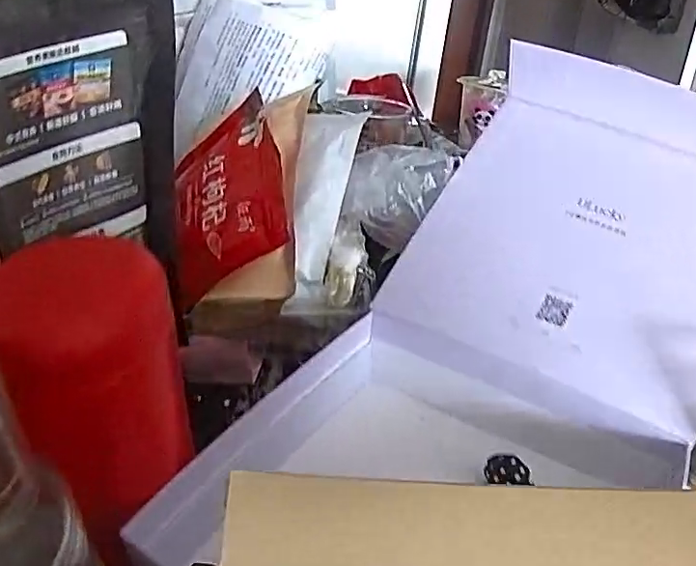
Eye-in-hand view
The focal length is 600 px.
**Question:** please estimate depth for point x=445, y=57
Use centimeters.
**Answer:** 381.2

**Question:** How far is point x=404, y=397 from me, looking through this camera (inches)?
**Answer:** 15.7

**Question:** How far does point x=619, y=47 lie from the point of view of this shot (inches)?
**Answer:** 89.3

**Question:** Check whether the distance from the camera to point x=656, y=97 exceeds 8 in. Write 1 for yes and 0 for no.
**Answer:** 1

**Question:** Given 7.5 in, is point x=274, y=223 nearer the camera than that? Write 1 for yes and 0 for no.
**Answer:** 0

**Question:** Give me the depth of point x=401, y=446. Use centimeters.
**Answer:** 35.9

